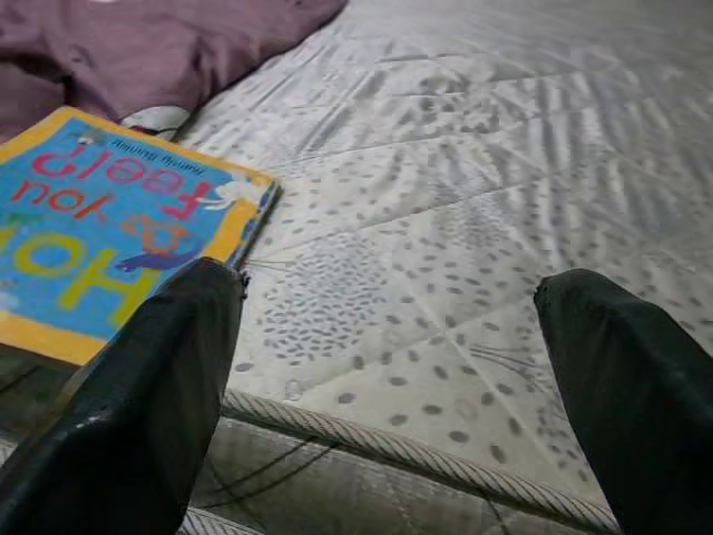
Along the viewing direction, how far away is pixel <482, 51>, in mm?
658 mm

At what distance from the camera does pixel <177, 168> appear, in mm?
329 mm

Work out how far pixel <519, 103> is from the camera's viewpoint. Give it in mm.
524 mm

how far away is pixel <285, 470> from the camera in this shot
Give it in mm.
209 mm

Quick one: depth of pixel <535, 236>, in mm?
335 mm

closer to camera: pixel <222, 272> or pixel <407, 346>?
pixel <222, 272>

